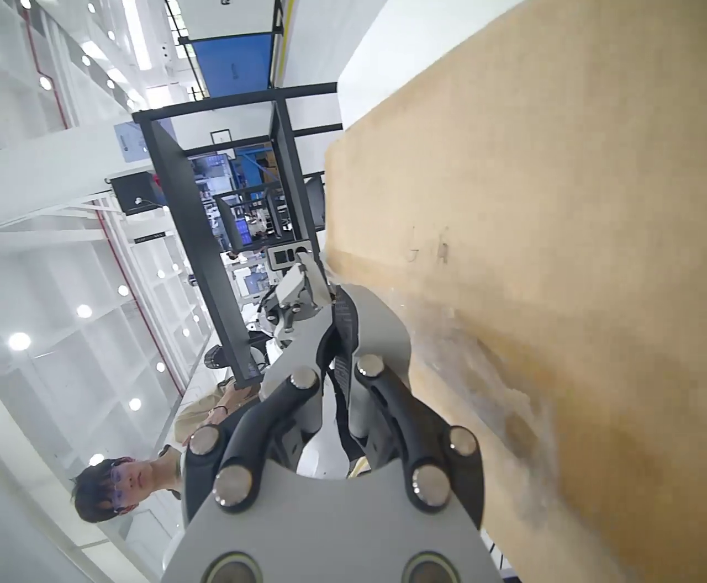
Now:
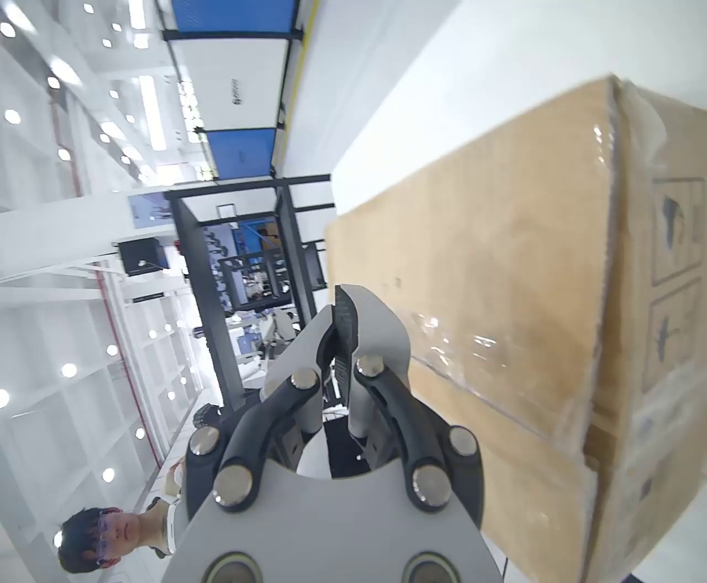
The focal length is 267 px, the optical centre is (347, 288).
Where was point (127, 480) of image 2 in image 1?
[153, 407]
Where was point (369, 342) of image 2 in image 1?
moved
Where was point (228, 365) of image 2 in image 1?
[230, 314]
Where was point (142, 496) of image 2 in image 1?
[168, 422]
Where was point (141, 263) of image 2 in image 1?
[138, 200]
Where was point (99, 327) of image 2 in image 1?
[106, 268]
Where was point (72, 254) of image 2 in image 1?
[67, 194]
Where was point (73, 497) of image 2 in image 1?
[102, 423]
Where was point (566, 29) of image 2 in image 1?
out of view
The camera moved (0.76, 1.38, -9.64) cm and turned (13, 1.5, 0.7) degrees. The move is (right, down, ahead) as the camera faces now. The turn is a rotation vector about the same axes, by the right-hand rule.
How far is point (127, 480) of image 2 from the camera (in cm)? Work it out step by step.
In image 1: (153, 407)
Lens distortion: too large to triangulate
Depth by eye: about 357.5 cm
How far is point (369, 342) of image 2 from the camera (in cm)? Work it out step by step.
In image 1: it moved, so can't triangulate
Depth by eye: about 9.4 cm
